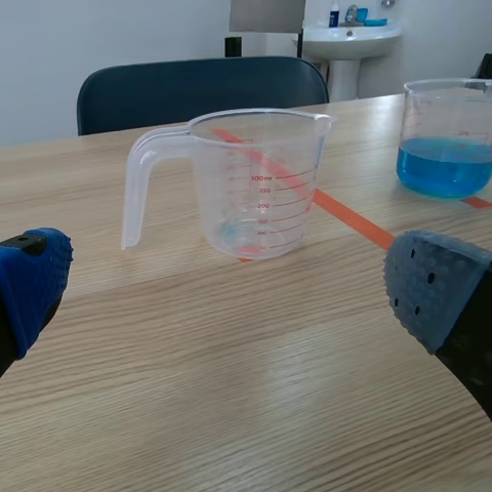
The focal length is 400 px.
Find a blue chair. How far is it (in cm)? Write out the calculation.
Pixel: (187, 91)
Edge pixels: (77, 103), (319, 71)
Span in the image = √((319 - 77)² + (103 - 71)²) = 244 px
Real span ≈ 42.5 cm
Distance from the camera = focal length × real span / span in the image = 400 × 42.5 / 244 = 69.7 cm
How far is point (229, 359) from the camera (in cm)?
20.8
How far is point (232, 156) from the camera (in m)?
0.23
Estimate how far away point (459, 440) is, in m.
0.16
